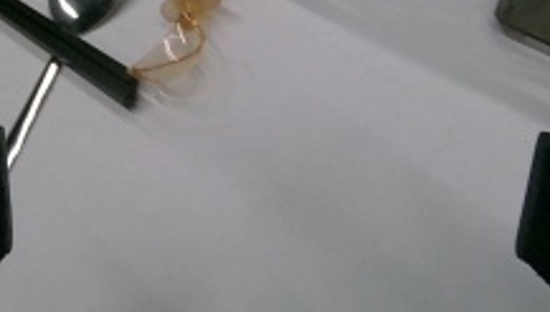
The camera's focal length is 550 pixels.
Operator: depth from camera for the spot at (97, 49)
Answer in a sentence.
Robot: It's about 205 mm away.
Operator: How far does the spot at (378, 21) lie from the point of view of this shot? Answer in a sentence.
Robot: The spot at (378, 21) sits about 220 mm away.
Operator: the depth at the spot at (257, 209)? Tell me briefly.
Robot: Close to 168 mm.
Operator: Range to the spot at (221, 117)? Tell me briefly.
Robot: About 192 mm.
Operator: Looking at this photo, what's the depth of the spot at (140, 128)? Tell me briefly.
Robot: 191 mm or so.
